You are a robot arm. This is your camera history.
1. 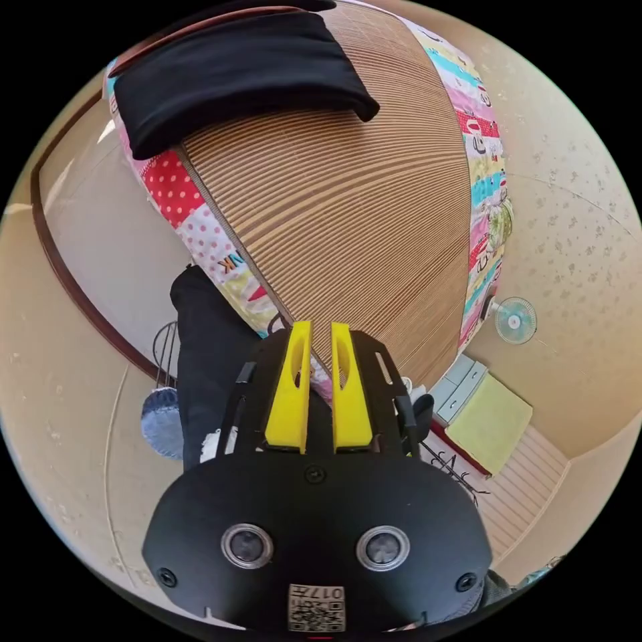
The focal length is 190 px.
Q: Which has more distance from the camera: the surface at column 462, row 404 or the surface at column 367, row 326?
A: The farther one is the surface at column 462, row 404.
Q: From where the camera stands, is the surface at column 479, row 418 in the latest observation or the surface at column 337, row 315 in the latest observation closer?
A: Looks like the surface at column 337, row 315 in the latest observation.
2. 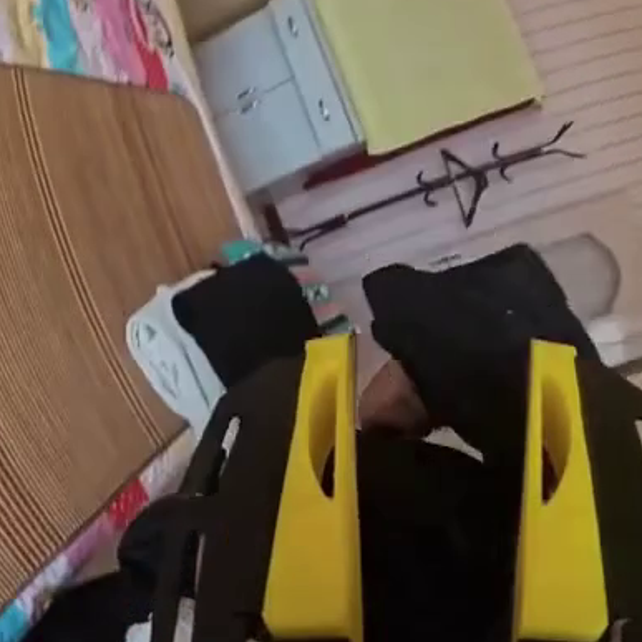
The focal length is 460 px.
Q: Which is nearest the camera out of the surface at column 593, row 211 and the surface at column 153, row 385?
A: I'd say the surface at column 153, row 385.
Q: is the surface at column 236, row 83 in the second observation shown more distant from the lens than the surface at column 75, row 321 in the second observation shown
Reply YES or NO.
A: YES.
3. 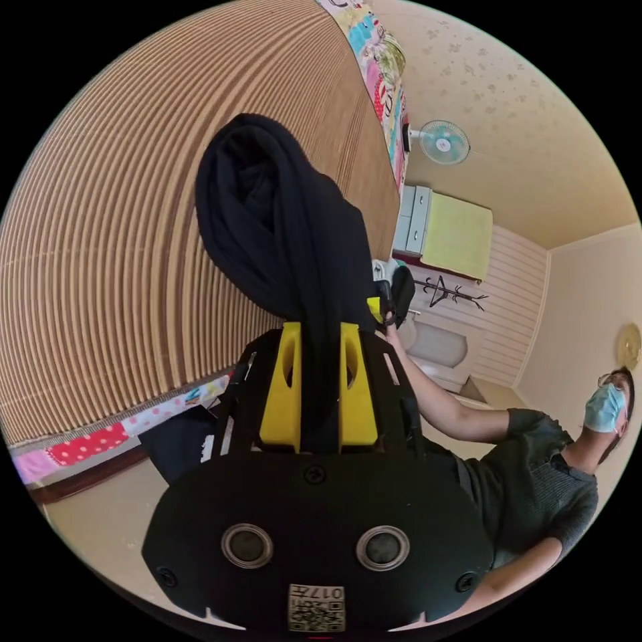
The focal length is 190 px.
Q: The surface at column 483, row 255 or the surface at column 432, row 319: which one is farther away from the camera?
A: the surface at column 432, row 319
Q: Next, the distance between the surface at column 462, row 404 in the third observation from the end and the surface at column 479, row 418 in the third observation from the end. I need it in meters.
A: It comes to 0.37 meters.
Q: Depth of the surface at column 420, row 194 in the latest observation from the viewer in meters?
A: Its depth is about 2.04 meters.
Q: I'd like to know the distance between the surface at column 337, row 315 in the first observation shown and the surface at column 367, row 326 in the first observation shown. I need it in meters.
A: About 0.13 meters.
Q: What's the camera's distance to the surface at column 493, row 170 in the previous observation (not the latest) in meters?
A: Somewhere near 2.84 meters.
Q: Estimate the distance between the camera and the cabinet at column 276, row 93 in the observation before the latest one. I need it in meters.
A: Looks like 2.61 meters.
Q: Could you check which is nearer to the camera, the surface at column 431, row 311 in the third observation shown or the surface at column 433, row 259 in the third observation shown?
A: The surface at column 433, row 259 in the third observation shown is the nearer one.
